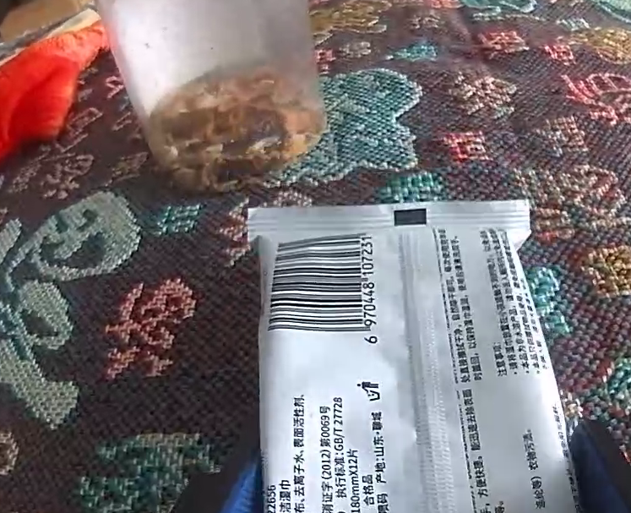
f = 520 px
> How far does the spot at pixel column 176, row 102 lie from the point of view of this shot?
7.8 in.
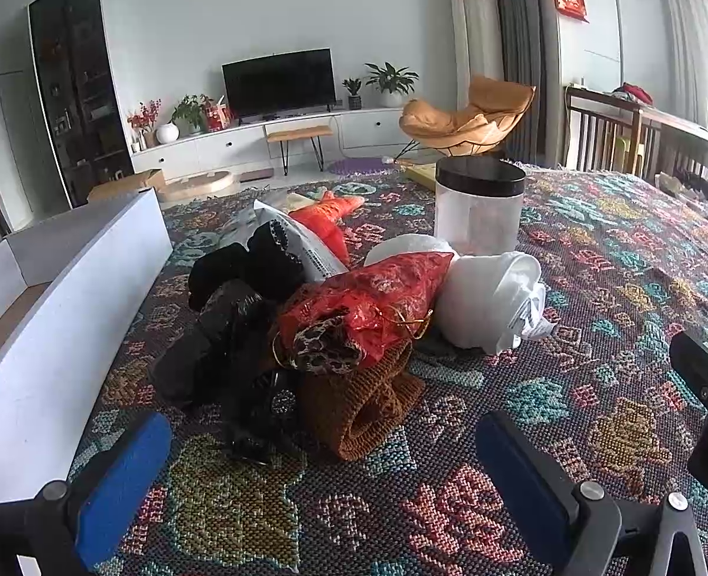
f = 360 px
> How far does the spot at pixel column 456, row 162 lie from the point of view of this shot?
12.9 in.
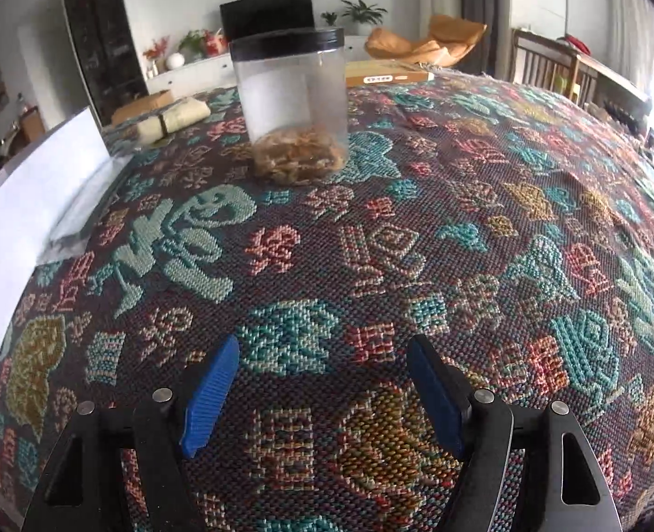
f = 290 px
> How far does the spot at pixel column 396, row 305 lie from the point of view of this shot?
5.8 in.
